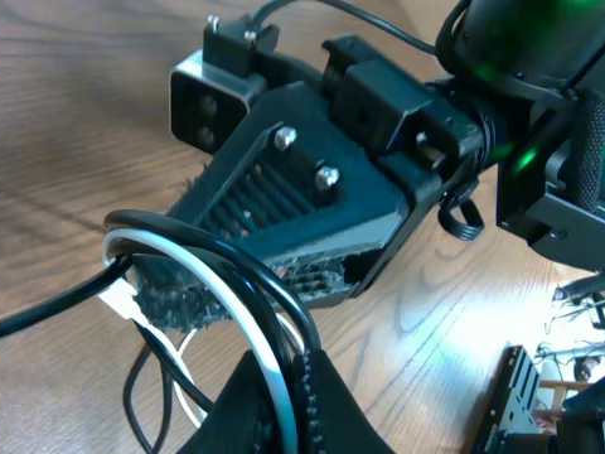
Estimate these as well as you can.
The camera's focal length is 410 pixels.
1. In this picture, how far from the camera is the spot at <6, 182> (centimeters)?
28.0 centimeters from the camera.
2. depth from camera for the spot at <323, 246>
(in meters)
It's roughly 0.124 meters from the lens.
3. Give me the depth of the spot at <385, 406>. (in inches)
The camera is 17.5 inches from the spot at <385, 406>.
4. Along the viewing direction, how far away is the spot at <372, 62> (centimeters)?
Somewhere near 13.9 centimeters.
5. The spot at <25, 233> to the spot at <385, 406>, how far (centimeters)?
Somewhere around 37.9 centimeters.
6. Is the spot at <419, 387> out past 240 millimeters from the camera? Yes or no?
Yes
